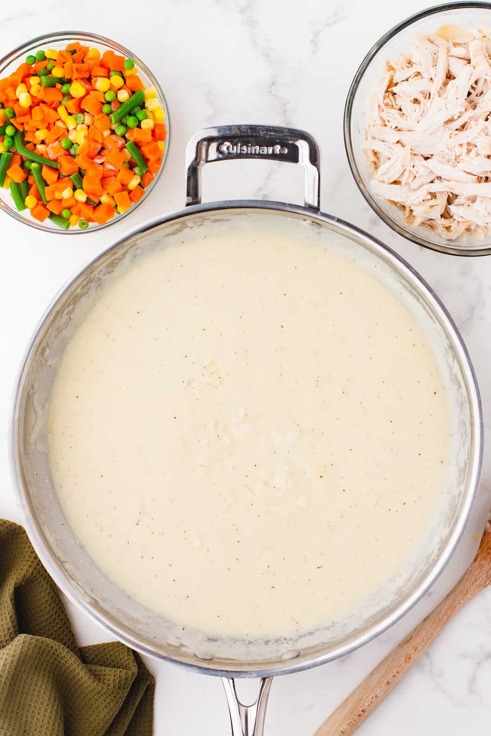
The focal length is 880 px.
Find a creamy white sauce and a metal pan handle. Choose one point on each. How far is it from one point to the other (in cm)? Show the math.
Creamy white sauce: at (248, 434), depth ≈ 58.8 cm
Metal pan handle: at (253, 148), depth ≈ 55.1 cm
Gap in the image plane ≈ 18.1 cm
Depth gap = 58.8 − 55.1 = 3.7 cm
Total distance = √(gap in the image plane² + depth gap²) = √(18.1² + 3.7²) = 18.5 cm
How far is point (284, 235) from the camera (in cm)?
59.6
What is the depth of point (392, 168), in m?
0.586
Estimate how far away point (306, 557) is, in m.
0.596
